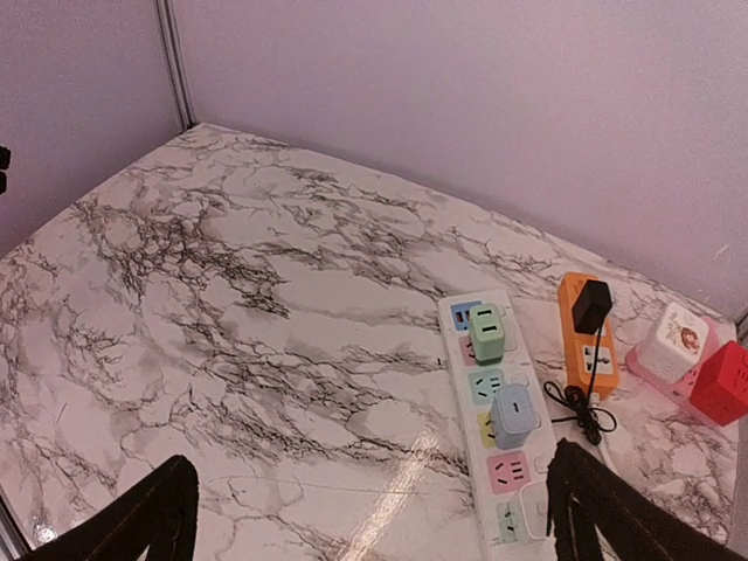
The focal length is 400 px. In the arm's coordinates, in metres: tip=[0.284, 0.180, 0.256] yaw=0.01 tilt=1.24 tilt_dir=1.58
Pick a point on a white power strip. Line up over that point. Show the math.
White power strip: at (510, 503)
Going straight down, the gripper lands: below the picture
Error right in the picture ≈ 0.114 m
Error up in the picture ≈ 0.035 m
Picture right, in the arm's axes = (cos(yaw), sin(yaw)) = (cos(0.01), sin(0.01)) = (1.000, 0.010)
Picture up, in the arm's axes = (-sin(yaw), cos(yaw)) = (-0.010, 1.000)
Move = error right · picture right + error up · picture up = 0.114 · (1.000, 0.010) + 0.035 · (-0.010, 1.000) = (0.114, 0.036) m
Target = tip + move = (0.284, 0.180) + (0.114, 0.036) = (0.398, 0.216) m
Length of the move = √(0.114² + 0.036²) = 0.120 m
Lined up already (within 0.02 m)? 0.120 ≥ 0.02, so no
